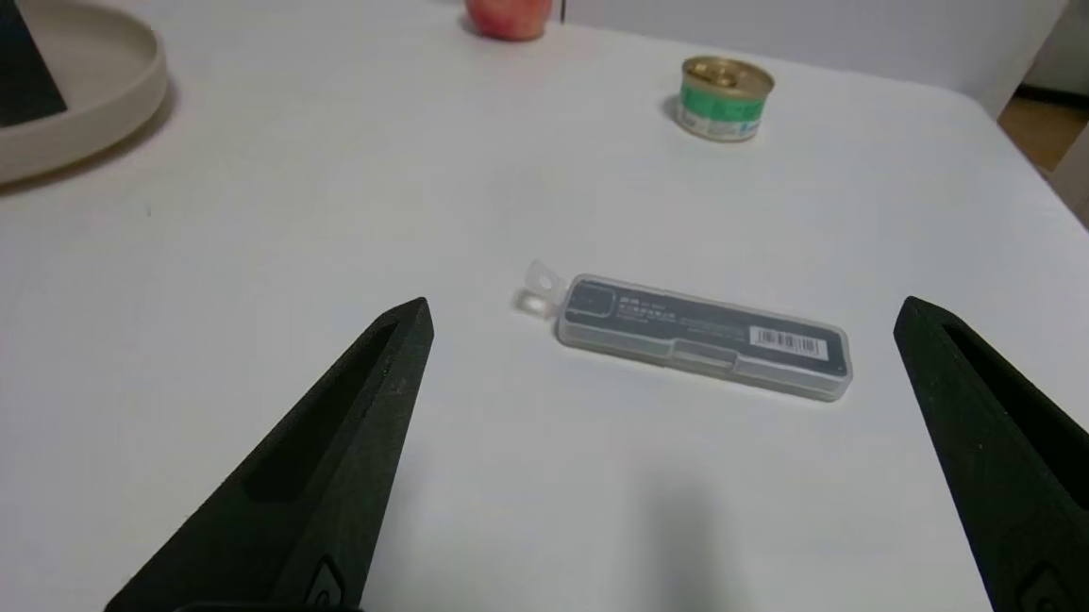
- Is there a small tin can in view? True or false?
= True.
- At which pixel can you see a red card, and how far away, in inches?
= Not in frame.
